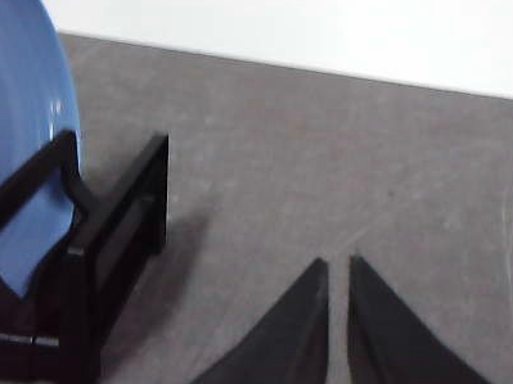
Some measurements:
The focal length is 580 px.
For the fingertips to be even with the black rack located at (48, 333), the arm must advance 11.5 cm.
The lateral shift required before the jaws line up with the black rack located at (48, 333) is 13.4 cm left.
